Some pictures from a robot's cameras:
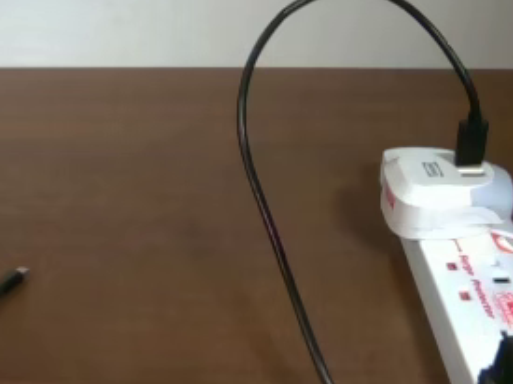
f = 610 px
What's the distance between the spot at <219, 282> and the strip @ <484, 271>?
Around 145 mm.

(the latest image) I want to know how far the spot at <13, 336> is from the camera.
318 mm.

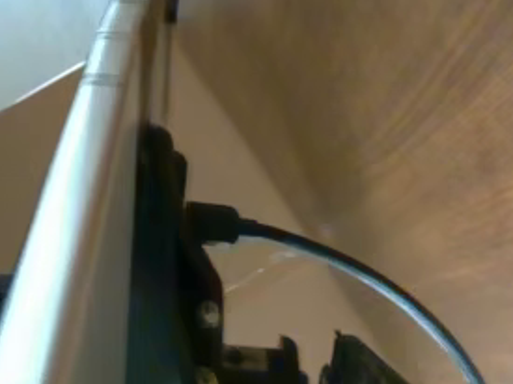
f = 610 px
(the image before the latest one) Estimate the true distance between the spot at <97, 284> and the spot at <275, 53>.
The distance is about 345 mm.

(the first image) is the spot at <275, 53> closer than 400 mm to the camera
no

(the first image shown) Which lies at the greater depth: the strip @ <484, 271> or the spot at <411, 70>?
The spot at <411, 70> sits farther back.

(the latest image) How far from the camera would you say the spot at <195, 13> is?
770 mm.

